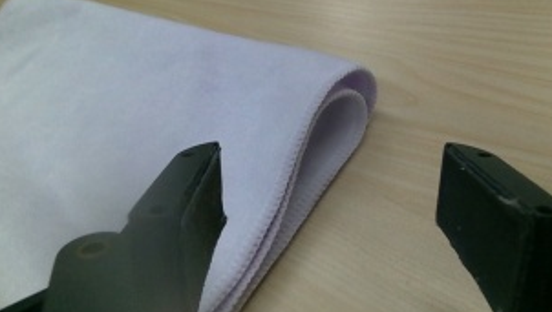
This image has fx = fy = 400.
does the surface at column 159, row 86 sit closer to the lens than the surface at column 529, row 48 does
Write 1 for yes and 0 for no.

0

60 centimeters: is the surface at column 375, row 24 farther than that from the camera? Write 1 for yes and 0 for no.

0

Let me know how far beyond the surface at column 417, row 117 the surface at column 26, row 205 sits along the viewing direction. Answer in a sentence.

The offset in depth of the surface at column 26, row 205 relative to the surface at column 417, row 117 is 4.1 centimeters.

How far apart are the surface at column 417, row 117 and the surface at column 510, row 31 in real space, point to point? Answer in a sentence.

The Euclidean distance from the surface at column 417, row 117 to the surface at column 510, row 31 measures 7.6 centimeters.

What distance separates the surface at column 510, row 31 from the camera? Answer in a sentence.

The distance from the camera to the surface at column 510, row 31 comes out to 20.7 centimeters.

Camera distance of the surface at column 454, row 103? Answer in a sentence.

The surface at column 454, row 103 lies at roughly 19.2 centimeters from the camera.

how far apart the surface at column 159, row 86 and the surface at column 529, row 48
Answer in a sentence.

Taking depth into account, the surface at column 159, row 86 and the surface at column 529, row 48 are 21.6 centimeters apart.

